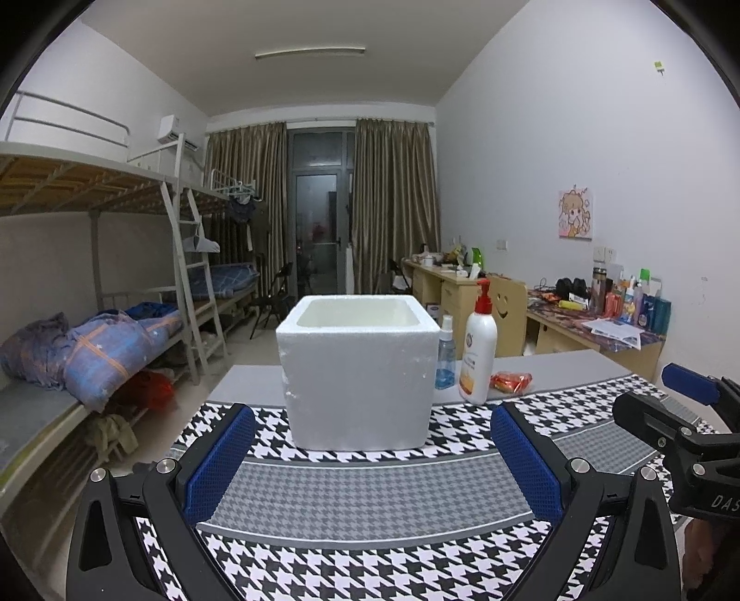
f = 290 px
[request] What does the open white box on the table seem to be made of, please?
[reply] It seems to be made of polystyrene foam.
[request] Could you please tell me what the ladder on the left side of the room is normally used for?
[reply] It is normally used for climbing up to the top bunk.
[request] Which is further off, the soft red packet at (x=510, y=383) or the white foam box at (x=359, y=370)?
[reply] soft red packet
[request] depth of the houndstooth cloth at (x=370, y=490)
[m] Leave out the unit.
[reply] 0.27
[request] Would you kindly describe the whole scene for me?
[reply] This looks like a dormitory room, with metal bunk beds on the left and cluttered desks along the right wall. Long curtains hang on either side of a glass door at the back. In the foreground, a table with a black and white patterned covering holds a white box, two bottles and a red packet.
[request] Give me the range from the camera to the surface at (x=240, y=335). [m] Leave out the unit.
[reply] 2.89
